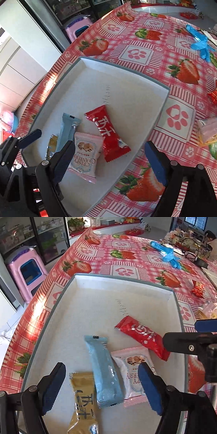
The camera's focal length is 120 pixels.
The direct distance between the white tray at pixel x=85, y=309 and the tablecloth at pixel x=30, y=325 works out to 9.9 centimeters.
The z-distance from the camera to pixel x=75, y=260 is 29.2 centimeters.
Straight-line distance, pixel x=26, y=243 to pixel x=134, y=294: 140.7 centimeters.
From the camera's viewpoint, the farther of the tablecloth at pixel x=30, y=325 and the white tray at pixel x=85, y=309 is the white tray.
